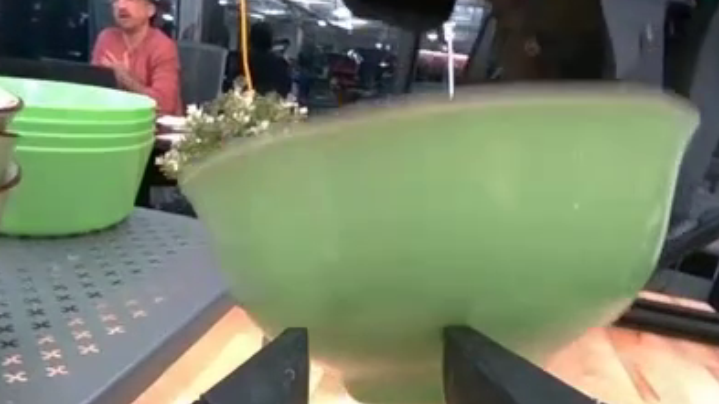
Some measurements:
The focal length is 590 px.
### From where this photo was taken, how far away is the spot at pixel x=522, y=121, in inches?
The depth is 3.8 inches.

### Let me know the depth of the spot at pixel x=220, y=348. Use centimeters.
Approximately 51.7 centimeters.

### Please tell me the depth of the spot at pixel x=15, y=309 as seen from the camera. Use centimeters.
About 20.8 centimeters from the camera.

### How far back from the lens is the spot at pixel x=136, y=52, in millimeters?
Its depth is about 2406 millimeters.

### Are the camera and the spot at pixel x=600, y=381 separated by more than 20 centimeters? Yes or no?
Yes

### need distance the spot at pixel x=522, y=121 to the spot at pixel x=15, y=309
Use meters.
The distance is about 0.197 meters.

